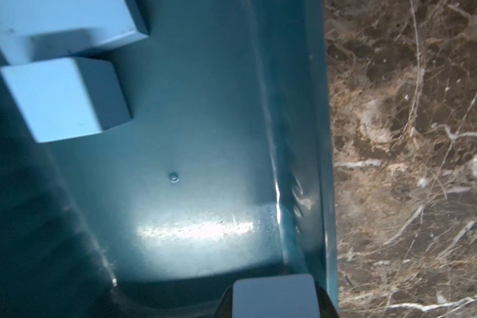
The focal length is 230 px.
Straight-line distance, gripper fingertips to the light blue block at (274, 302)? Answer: Approx. 0.021 metres.
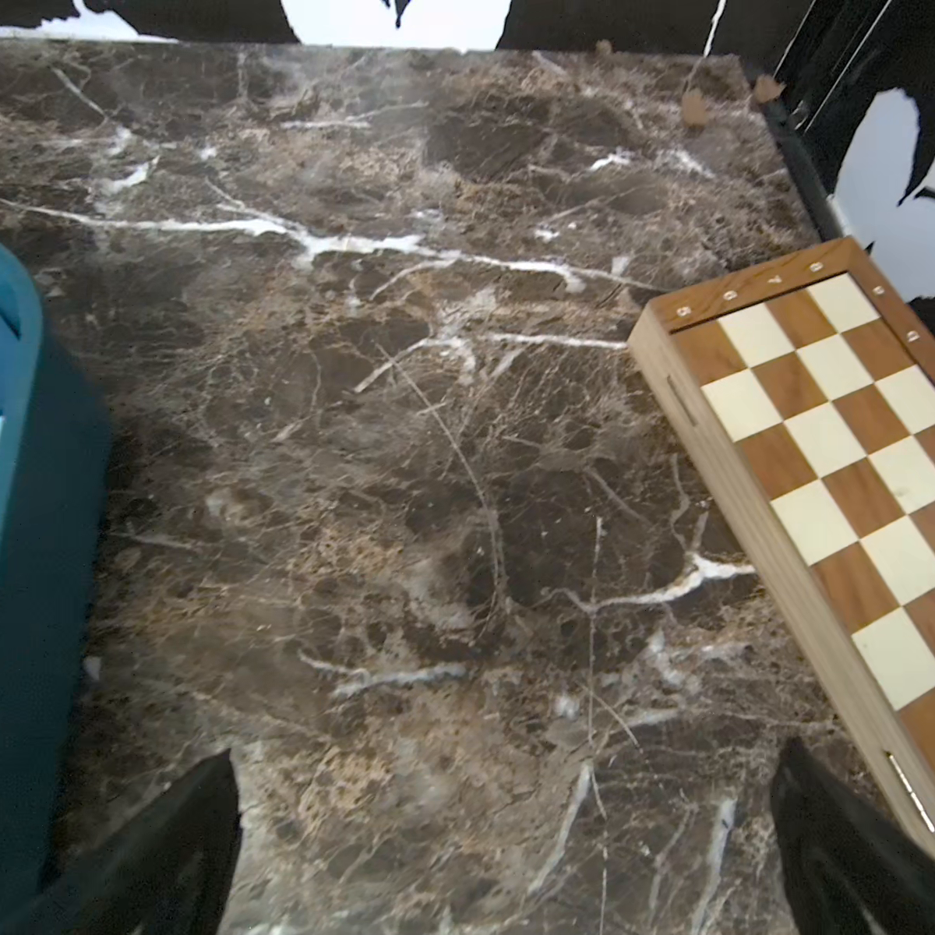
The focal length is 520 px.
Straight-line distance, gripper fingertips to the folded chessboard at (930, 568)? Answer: Approx. 0.199 metres.
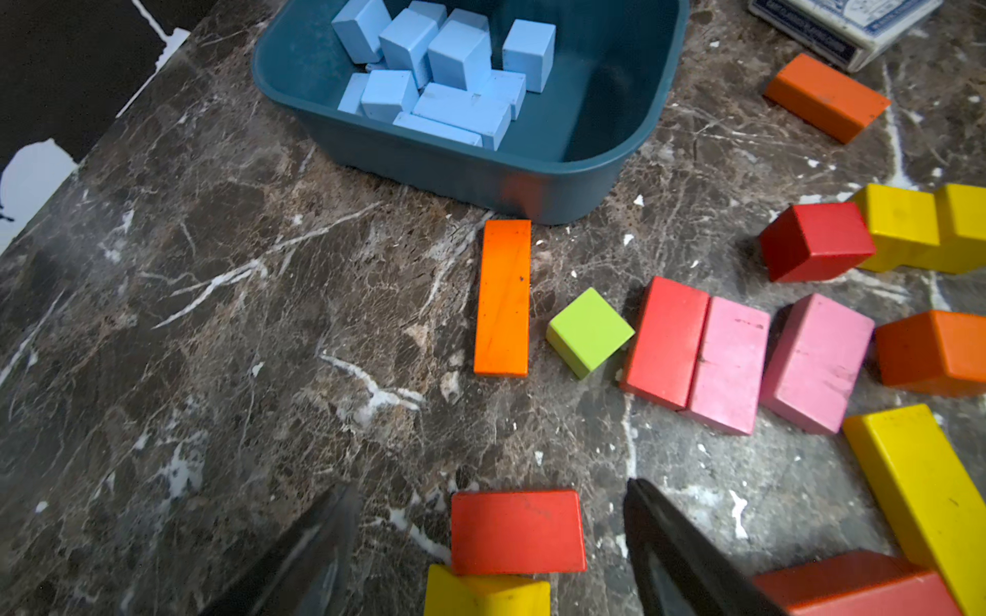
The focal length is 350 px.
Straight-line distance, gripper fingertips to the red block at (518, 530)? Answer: Approx. 0.079 metres.
